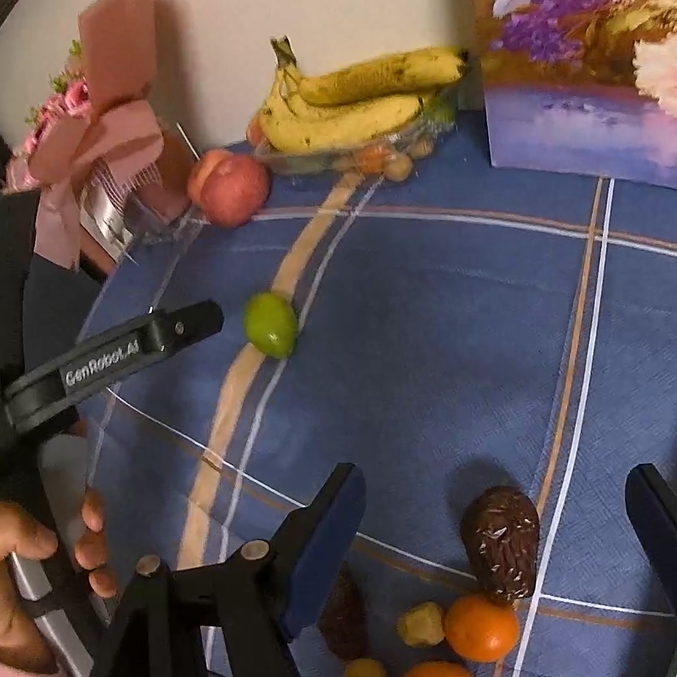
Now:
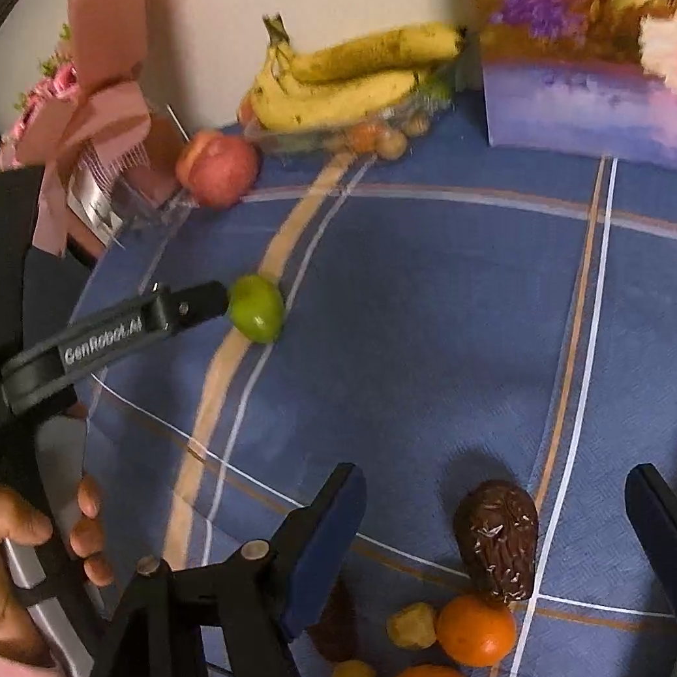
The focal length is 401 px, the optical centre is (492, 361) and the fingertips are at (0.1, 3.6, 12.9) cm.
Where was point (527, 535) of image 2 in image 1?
[529, 537]
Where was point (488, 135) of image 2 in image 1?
[490, 157]
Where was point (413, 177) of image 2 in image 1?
[418, 199]
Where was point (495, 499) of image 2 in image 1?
[499, 504]
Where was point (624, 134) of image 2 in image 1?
[621, 154]
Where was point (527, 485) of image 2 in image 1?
[529, 491]
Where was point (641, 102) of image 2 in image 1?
[636, 123]
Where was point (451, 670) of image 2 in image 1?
[457, 666]
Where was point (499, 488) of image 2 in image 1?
[503, 493]
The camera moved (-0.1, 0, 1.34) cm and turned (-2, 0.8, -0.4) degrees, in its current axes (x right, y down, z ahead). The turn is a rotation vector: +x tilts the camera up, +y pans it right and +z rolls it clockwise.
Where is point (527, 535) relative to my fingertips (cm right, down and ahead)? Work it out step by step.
Match in image 1: (529, 537)
Lens distortion: small
Corrected for the turn = (529, 537) rotated by (2, -0.8, 0.4) degrees = (522, 521)
Parallax in y = 521 − 535 = -14 px
Pixels from centre = 521 − 361 = 160 px
Depth = (focal length × move down − pixels from centre × move ahead) / parallax = (401 × 0 − 160 × 1.34) / (-14) = (0 − 214.4) / (-14) = -214.4 / (-14) = 15.3 cm
Right of the camera ≈ 1.5 cm
Down from the camera ≈ 7.1 cm
Offset = (right, down, depth) − fingertips = (1.5, 7.1, 15.3) − (0.1, 3.6, 12.9) = (1.4, 3.5, 2.4) cm
If I closed now, would that point be between the fingertips? no
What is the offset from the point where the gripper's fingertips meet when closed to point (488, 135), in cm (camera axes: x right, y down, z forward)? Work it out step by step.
Match in image 1: (490, 157)
Lens distortion: too large to triangulate
Estimated depth ≈ 28.2 cm
Right of the camera ≈ -0.3 cm
Down from the camera ≈ -18.0 cm
Offset = (right, down, depth) − fingertips = (-0.3, -18.0, 28.2) − (0.1, 3.6, 12.9) = (-0.4, -21.6, 15.3) cm
If I closed now, would that point be between the fingertips? no
